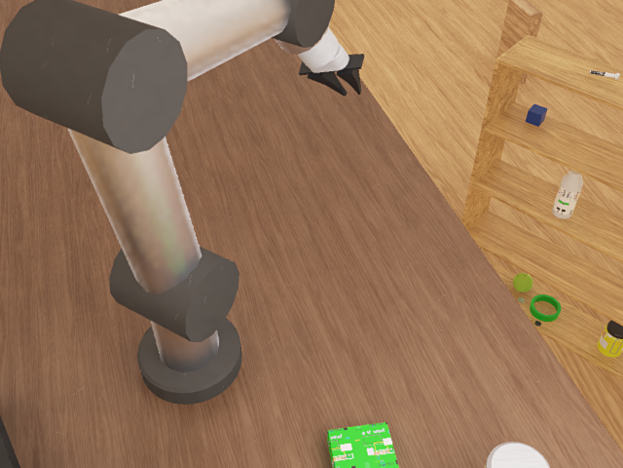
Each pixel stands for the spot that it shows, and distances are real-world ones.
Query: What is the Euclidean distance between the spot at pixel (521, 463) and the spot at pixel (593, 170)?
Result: 121.5 cm.
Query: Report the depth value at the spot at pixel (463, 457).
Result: 85.0 cm.
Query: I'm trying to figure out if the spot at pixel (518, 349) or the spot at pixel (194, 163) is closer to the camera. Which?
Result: The spot at pixel (518, 349).
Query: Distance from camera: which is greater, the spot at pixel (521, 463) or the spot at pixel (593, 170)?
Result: The spot at pixel (593, 170).
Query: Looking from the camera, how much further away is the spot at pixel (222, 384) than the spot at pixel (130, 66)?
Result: 36.1 cm.
